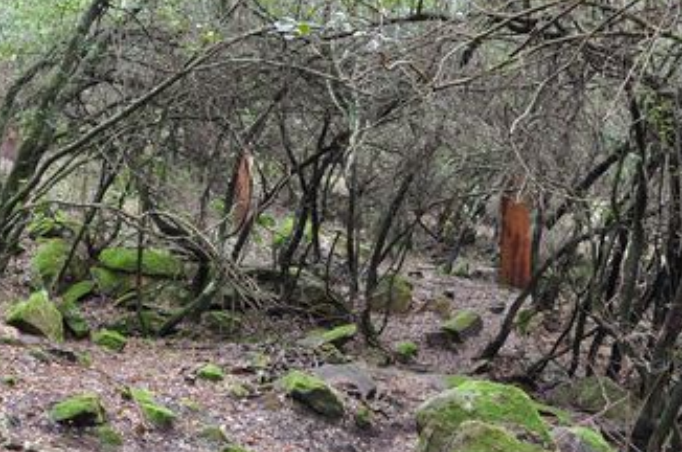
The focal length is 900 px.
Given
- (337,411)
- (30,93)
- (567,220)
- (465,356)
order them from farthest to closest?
(567,220)
(465,356)
(30,93)
(337,411)

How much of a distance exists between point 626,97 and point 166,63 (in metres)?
4.95

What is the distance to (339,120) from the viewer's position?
11.0 meters

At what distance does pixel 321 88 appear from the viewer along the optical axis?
1040 cm

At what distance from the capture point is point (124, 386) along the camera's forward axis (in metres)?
7.95

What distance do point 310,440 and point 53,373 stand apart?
7.86 feet

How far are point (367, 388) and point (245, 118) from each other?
3.72 m

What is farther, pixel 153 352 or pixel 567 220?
pixel 567 220

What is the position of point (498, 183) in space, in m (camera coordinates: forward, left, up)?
(12.14, -2.08, 0.56)

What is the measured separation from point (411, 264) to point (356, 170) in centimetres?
519

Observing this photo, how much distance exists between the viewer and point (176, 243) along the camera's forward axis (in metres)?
9.82

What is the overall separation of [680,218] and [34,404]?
18.2 feet

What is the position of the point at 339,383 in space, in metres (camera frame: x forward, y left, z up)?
(9.49, 0.02, -1.67)

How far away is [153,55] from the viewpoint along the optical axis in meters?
9.97

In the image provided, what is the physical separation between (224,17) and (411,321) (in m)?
6.29

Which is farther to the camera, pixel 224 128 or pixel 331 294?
pixel 331 294

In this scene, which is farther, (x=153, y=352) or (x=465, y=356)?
(x=465, y=356)

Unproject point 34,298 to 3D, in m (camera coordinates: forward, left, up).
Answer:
(9.43, 3.26, -0.77)

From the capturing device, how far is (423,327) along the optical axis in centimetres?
1307

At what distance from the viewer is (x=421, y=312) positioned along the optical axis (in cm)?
1376

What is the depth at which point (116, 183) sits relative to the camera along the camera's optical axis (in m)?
12.2

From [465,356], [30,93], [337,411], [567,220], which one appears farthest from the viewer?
[567,220]

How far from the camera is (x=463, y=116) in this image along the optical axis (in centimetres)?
1004
